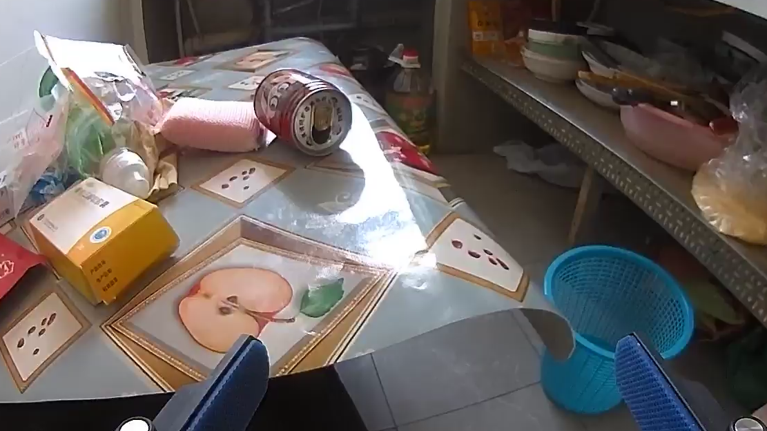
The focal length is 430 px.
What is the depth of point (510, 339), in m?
0.82
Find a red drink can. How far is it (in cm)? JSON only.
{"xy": [307, 110], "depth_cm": 32.0}
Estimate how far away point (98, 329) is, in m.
0.18
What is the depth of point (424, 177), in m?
0.33
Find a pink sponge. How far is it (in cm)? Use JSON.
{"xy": [196, 123], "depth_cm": 33.7}
